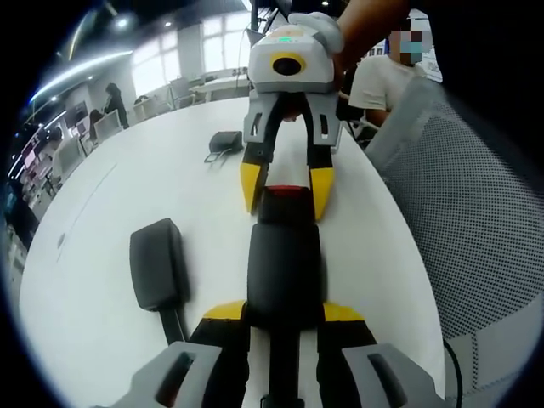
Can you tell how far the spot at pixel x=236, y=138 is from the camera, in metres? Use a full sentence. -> In this image, the depth of the spot at pixel x=236, y=138 is roughly 0.264 metres.
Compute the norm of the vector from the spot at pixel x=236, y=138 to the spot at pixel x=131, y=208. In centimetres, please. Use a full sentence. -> The straight-line distance between the spot at pixel x=236, y=138 and the spot at pixel x=131, y=208 is 19.6 centimetres.
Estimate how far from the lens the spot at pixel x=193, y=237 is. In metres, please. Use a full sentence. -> Relative to the camera, the spot at pixel x=193, y=237 sits at a depth of 0.164 metres.
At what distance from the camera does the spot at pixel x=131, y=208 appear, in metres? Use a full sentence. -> From the lens, the spot at pixel x=131, y=208 is about 0.192 metres away.
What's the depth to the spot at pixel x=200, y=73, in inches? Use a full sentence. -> Seen from the camera, the spot at pixel x=200, y=73 lies at a depth of 127.2 inches.
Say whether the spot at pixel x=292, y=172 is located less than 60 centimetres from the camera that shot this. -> yes
